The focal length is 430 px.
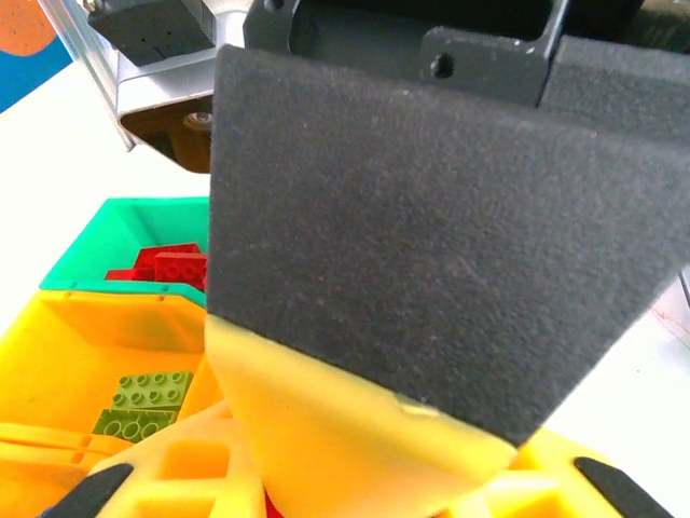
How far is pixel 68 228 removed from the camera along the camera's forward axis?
1.802ft

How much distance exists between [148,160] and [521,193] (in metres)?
0.692

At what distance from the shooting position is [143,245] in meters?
0.472

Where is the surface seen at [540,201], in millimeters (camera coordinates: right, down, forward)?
(16, -5, 36)

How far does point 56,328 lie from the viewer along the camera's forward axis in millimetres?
371

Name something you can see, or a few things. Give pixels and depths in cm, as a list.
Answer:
- green bin [113, 232]: 43.4 cm
- orange-yellow bin [65, 345]: 38.1 cm

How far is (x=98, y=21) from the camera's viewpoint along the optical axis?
10.2cm

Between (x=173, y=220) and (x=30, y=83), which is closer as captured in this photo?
(x=173, y=220)

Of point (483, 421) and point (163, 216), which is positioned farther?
point (163, 216)

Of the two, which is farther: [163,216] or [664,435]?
[163,216]

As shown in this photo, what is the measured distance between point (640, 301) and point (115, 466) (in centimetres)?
7.0

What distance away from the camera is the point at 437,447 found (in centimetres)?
4.0

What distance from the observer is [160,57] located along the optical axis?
0.335ft

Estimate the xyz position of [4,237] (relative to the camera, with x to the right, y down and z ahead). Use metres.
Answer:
(-0.423, -0.025, 0.521)

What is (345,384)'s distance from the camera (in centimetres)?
4.3

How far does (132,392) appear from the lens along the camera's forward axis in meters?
0.359

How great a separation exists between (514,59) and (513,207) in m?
0.017
